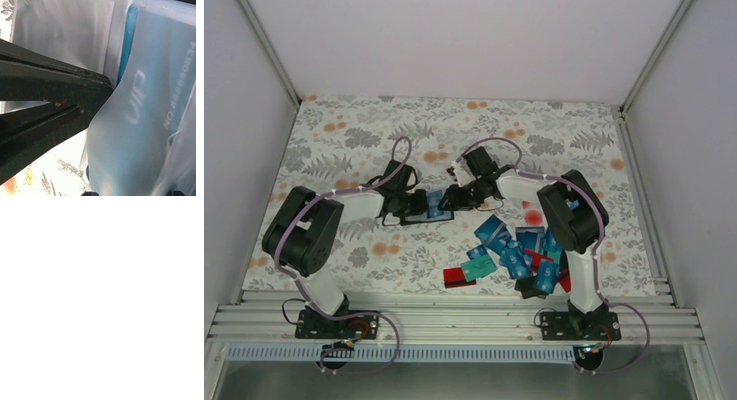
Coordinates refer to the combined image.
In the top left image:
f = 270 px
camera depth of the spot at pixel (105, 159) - 4 inches.
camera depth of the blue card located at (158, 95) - 4 inches.
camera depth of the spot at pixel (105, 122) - 5 inches.
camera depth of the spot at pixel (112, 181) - 4 inches.
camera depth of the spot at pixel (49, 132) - 5 inches.
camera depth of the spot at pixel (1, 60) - 4 inches.
